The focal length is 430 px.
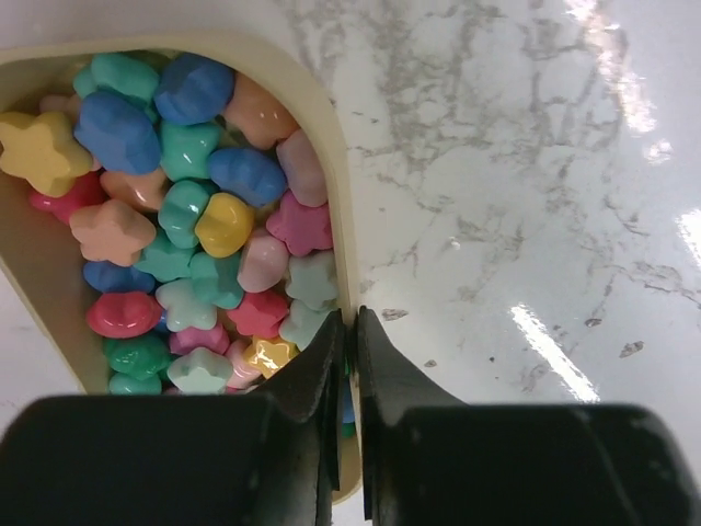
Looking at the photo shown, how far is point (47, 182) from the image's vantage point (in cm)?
12.4

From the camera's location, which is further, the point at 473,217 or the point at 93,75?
the point at 473,217

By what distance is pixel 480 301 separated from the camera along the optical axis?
0.574 ft

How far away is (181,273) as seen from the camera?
0.152 metres

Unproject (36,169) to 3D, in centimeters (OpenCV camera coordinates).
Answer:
(-9.2, -2.7, 12.2)

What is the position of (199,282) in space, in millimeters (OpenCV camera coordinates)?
(-54, 6, 149)

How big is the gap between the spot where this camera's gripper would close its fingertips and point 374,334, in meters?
0.035

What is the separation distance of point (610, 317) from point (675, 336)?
0.101 ft

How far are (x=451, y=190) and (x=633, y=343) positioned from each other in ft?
0.357

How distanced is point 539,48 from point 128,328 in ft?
0.534

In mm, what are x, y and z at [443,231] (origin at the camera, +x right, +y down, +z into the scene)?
(32, -12, 159)

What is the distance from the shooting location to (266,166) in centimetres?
13.0

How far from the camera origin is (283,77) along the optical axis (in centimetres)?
11.5

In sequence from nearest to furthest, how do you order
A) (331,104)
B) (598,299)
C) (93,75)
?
(93,75) → (331,104) → (598,299)

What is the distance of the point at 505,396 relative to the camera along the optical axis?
20.3 cm

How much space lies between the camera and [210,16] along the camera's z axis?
12.5 centimetres

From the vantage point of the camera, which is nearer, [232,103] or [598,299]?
[232,103]

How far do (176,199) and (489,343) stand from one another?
0.137m

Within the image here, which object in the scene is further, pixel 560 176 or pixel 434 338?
pixel 434 338

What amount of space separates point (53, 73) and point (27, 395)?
0.186 m

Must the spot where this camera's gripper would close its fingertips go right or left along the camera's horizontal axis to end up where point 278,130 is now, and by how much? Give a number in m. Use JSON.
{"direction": "left", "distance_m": 0.021}

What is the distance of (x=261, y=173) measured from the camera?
12.9cm

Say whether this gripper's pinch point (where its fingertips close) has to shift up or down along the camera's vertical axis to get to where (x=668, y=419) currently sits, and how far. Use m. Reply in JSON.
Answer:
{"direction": "down", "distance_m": 0.056}

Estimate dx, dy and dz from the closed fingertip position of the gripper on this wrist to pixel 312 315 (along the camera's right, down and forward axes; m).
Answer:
(-0.014, 0.000, 0.006)

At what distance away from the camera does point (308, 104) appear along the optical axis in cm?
11.7

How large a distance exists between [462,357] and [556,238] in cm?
6.8

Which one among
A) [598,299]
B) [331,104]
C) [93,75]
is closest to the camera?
[93,75]
